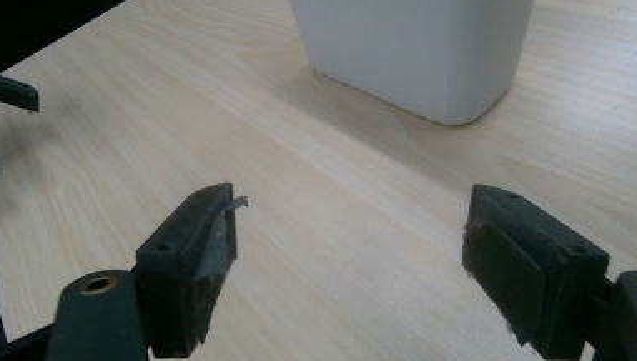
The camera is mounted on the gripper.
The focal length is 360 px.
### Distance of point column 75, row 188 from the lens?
Approximately 266 mm.

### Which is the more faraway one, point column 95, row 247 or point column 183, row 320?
Point column 95, row 247.

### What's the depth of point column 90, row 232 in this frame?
Approximately 235 mm.

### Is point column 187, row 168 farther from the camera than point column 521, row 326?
Yes.

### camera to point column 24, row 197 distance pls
Approximately 276 mm.

